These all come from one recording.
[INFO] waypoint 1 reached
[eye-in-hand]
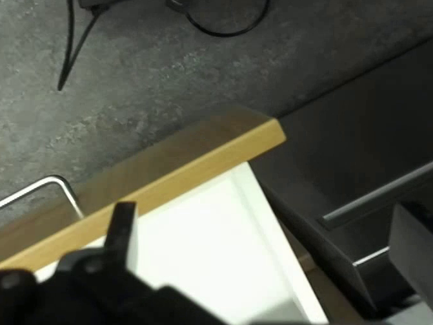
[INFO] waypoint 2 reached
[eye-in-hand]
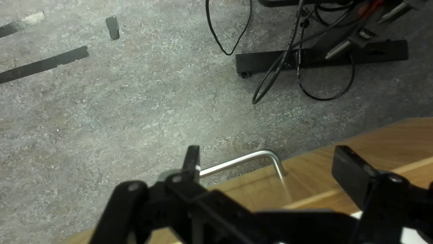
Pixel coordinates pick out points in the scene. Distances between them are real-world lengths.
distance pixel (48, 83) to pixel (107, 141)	36.2cm.
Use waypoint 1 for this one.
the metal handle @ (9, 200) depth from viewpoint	39.2cm.
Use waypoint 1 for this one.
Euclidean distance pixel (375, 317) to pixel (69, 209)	26.9cm.
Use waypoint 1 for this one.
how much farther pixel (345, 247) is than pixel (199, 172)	9.0cm.
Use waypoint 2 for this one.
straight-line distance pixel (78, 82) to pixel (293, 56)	88.2cm.
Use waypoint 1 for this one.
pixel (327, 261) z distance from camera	47.7cm.
